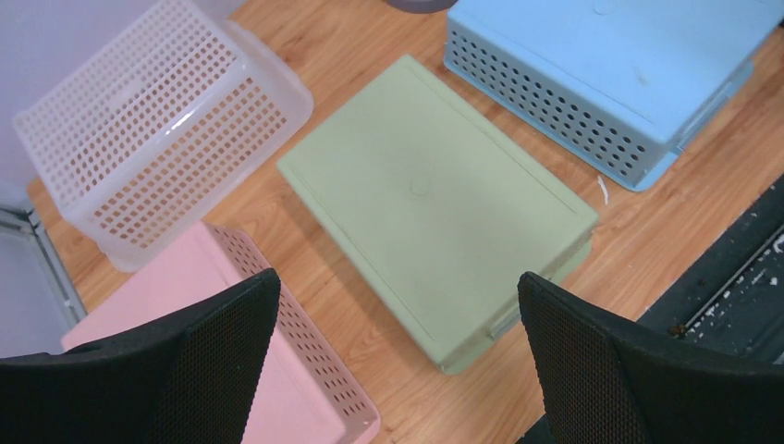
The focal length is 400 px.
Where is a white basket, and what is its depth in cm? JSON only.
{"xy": [148, 134], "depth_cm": 45.0}
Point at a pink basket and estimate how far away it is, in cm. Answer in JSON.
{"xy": [314, 407], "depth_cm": 33.9}
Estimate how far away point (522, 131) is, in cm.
47.0
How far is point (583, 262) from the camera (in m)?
0.412
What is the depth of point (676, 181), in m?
0.418
